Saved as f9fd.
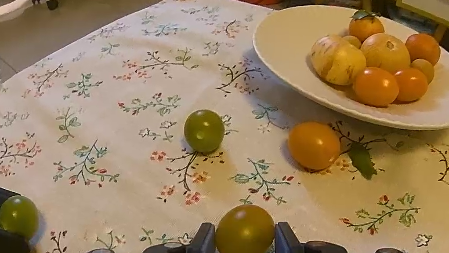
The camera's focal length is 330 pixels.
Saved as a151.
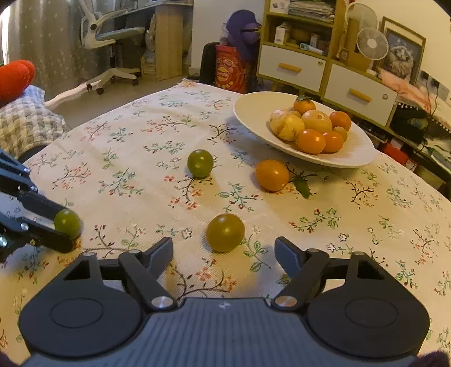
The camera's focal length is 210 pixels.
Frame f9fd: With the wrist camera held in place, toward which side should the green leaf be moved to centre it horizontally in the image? left
